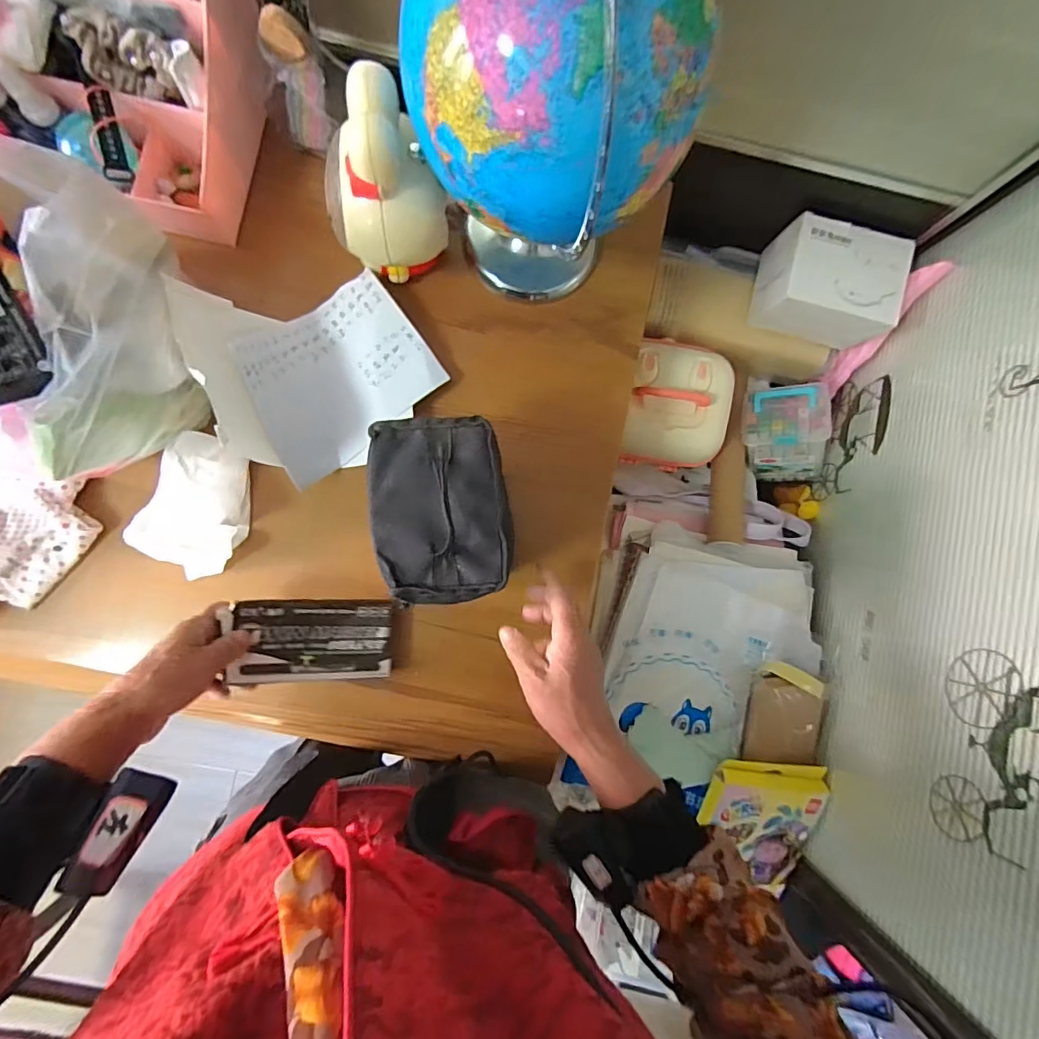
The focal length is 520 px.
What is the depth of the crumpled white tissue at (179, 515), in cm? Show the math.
Edge pixels: (217, 437), (155, 560)
Physical size ~ 13.7 cm
Size in pixels = sqrt((217 - 155)**2 + (560 - 437)**2) = 138 px
Distance from the camera = focal length * physical size / size in pixels = 520 * 13.7 / 138 = 51.6 cm
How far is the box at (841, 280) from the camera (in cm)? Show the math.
Edge pixels: (758, 264), (902, 304)
Physical size ~ 19.7 cm
Size in pixels = sqrt((902 - 758)**2 + (304 - 264)**2) = 149 px
Distance from the camera = focal length * physical size / size in pixels = 520 * 19.7 / 149 = 68.8 cm
